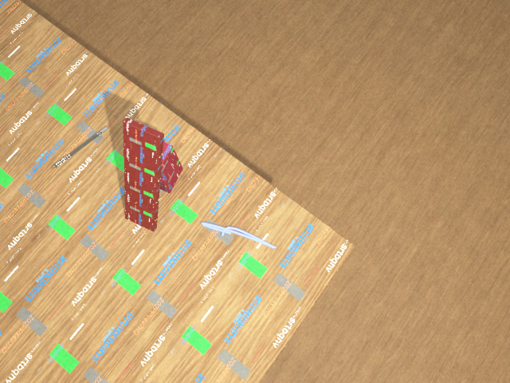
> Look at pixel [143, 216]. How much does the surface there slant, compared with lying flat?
approximately 61°
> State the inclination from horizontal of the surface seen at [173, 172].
approximately 90°
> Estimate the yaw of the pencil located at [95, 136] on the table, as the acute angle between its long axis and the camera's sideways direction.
approximately 41°
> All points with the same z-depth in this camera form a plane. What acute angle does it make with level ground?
approximately 14°
